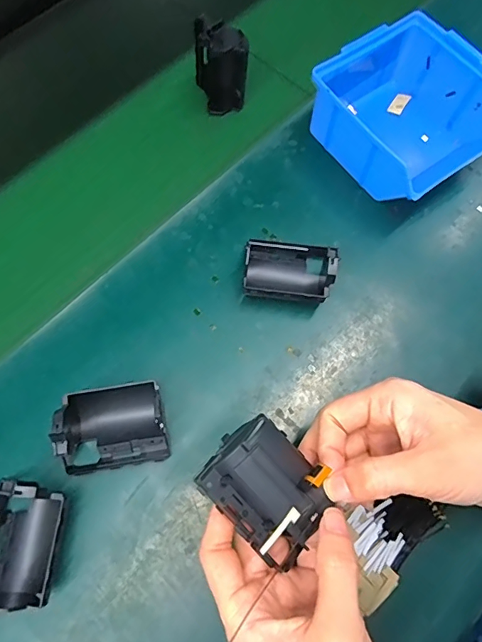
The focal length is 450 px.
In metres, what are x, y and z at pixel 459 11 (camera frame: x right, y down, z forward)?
(0.248, -0.351, 0.515)

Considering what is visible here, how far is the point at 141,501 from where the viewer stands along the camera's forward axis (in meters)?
0.312

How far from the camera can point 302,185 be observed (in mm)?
403

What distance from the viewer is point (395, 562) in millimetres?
298

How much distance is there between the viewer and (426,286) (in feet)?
1.233

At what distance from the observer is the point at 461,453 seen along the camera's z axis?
22.7cm

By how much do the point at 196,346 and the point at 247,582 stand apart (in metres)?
0.166

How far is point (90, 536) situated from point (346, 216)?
0.318 metres

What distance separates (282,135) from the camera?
1.378 feet

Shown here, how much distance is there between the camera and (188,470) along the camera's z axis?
0.321 m

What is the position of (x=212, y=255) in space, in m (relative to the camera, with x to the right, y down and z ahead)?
(-0.023, -0.055, 0.377)

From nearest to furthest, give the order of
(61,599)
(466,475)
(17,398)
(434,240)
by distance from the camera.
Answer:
1. (466,475)
2. (61,599)
3. (17,398)
4. (434,240)

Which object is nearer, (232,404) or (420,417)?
(420,417)

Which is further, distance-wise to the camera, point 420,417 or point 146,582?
point 146,582

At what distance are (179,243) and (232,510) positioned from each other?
218mm

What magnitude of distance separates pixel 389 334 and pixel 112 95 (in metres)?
0.974

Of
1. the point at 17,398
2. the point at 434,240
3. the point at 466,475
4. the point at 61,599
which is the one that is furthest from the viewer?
the point at 434,240

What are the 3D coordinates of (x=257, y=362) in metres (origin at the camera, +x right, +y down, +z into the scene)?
(0.013, 0.032, 0.347)

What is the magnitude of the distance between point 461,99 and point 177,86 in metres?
0.268

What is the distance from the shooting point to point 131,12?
3.425 feet

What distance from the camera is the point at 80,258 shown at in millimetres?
412

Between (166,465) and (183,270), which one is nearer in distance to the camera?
(166,465)

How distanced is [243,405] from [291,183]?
0.200 m
